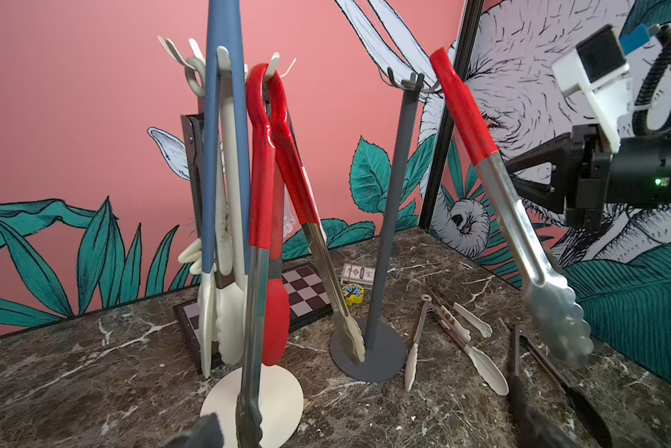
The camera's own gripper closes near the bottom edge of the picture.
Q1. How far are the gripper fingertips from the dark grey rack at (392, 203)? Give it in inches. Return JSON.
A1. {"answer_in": 13}

